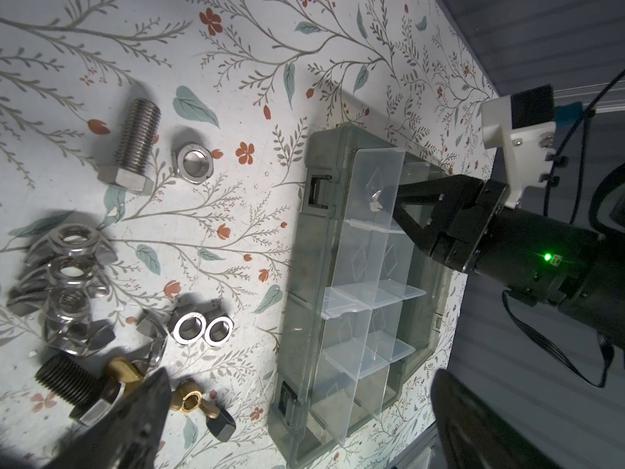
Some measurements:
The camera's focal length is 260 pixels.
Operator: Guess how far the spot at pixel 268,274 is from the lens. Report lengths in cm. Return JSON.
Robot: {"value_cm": 24.3}
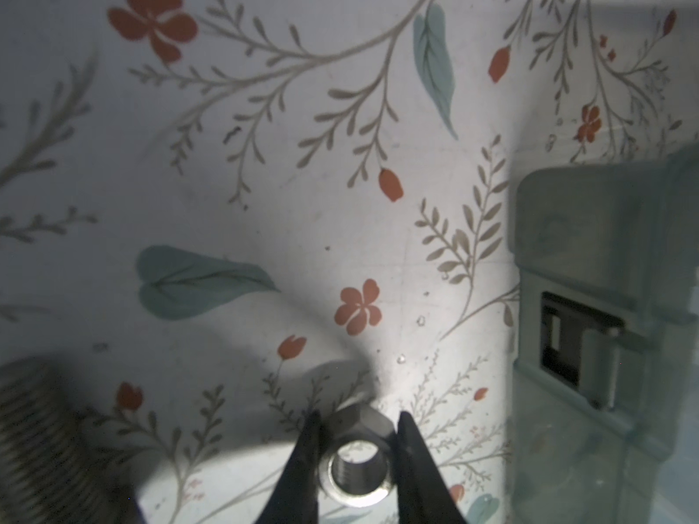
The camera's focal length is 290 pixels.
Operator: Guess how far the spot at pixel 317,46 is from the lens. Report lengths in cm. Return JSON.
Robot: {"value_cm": 7.4}
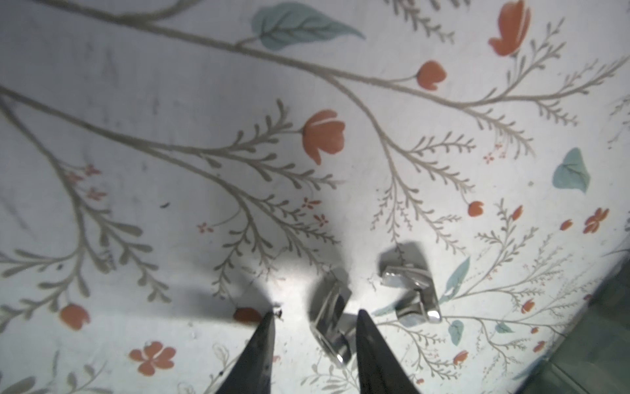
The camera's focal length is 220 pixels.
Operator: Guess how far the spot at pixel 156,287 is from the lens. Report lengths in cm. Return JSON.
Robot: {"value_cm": 7.9}
